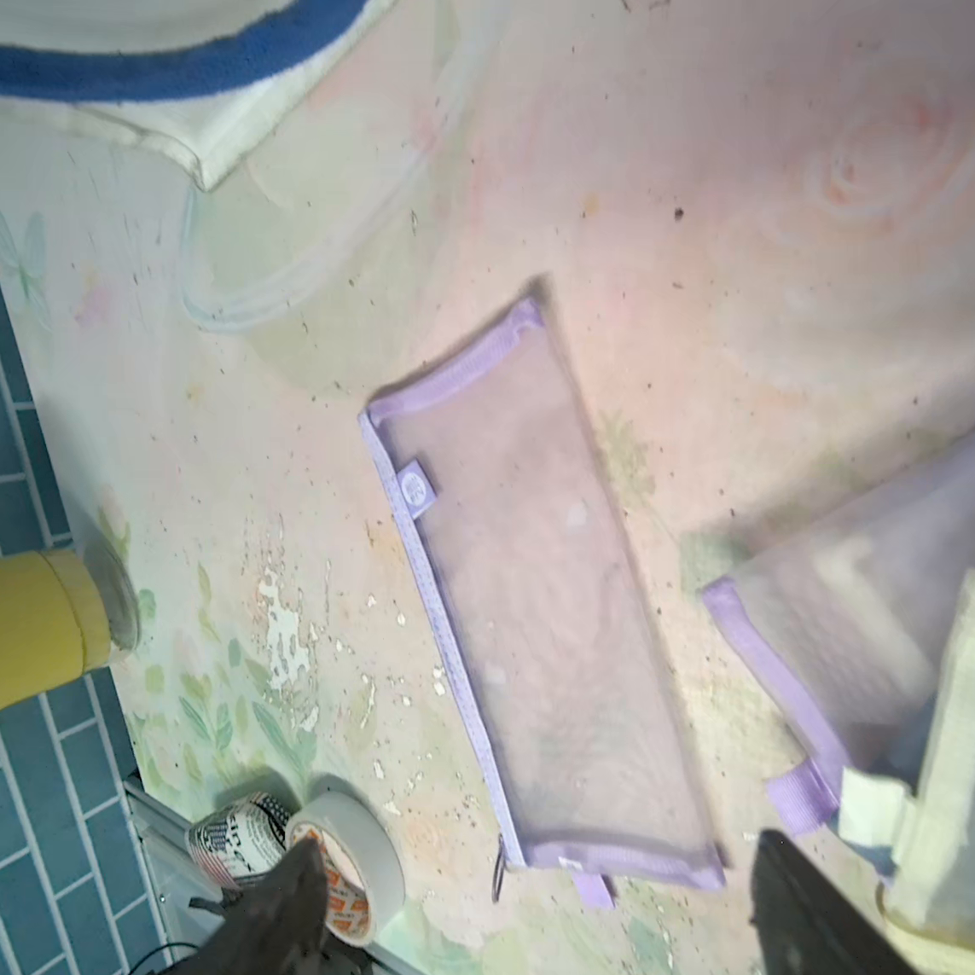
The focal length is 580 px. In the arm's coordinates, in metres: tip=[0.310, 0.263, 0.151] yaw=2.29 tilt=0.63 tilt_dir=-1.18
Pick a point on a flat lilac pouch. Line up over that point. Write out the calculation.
Flat lilac pouch: at (549, 622)
Where the gripper would land: (748, 591)
Error right in the image ≈ -0.082 m
Error up in the image ≈ -0.033 m
Image right, in the arm's axes = (cos(yaw), sin(yaw)) = (cos(2.29), sin(2.29)) = (-0.659, 0.752)
Image up, in the arm's axes = (-sin(yaw), cos(yaw)) = (-0.752, -0.659)
Move = error right × image right + error up × image up = -0.082 × (-0.659, 0.752) + (-0.033) × (-0.752, -0.659) = (0.079, -0.040) m
Target = tip + move = (0.310, 0.263) + (0.079, -0.040) = (0.389, 0.223) m
Distance to move = √(0.079² + (-0.040)²) = 0.089 m
Lined up already (within 0.02 m)? 0.089 ≥ 0.02, so no
